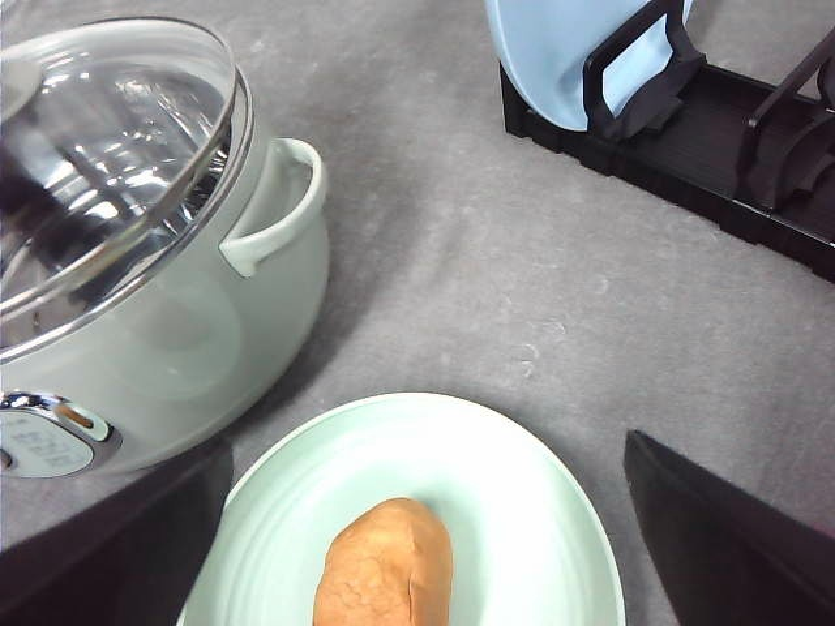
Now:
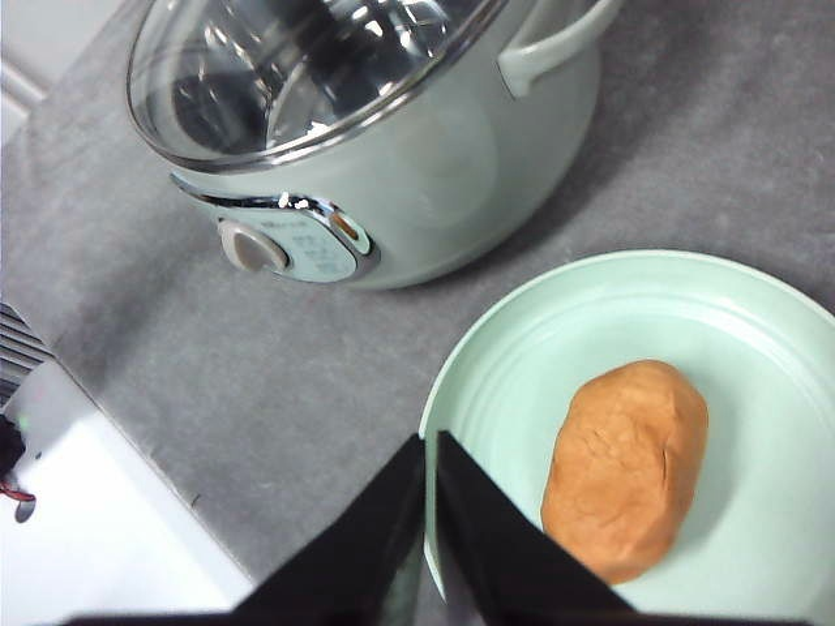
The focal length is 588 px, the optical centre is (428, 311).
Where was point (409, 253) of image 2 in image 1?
[156, 430]
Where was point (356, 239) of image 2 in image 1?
[91, 427]
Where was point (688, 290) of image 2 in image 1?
[423, 425]
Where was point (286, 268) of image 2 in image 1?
[9, 468]
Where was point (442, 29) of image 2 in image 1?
[181, 205]
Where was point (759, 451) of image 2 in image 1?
[498, 563]
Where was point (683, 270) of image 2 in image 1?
[416, 408]
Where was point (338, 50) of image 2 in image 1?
[69, 228]
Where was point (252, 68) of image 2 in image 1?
out of view
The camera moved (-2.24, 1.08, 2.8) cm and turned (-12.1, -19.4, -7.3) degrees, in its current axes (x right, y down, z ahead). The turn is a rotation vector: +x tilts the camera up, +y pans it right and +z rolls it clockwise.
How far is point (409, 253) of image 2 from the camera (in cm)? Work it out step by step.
In image 1: (156, 430)
Lens distortion: small
Corrected for the turn = (156, 430) rotated by (12.1, 19.4, 7.3) degrees = (371, 279)
Disparity in x = 371 - 409 = -38 px
Pixels from centre = 371 - 428 = -57 px
Depth = (focal length * move right - pixels from centre * move ahead) / disparity = (588 * (-2.24) - (-57) * 2.8) / (-38) = (-1317.12 - (-159.6)) / (-38) = -1157.52 / (-38) = 30.5 cm
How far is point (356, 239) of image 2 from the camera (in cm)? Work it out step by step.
In image 1: (91, 427)
Lens distortion: small
Corrected for the turn = (91, 427) rotated by (12.1, 19.4, 7.3) degrees = (320, 268)
Disparity in x = 320 - 356 = -36 px
Pixels from centre = 320 - 428 = -108 px
Depth = (focal length * move right - pixels from centre * move ahead) / disparity = (588 * (-2.24) - (-108) * 2.8) / (-36) = (-1317.12 - (-302.4)) / (-36) = -1014.72 / (-36) = 28.2 cm
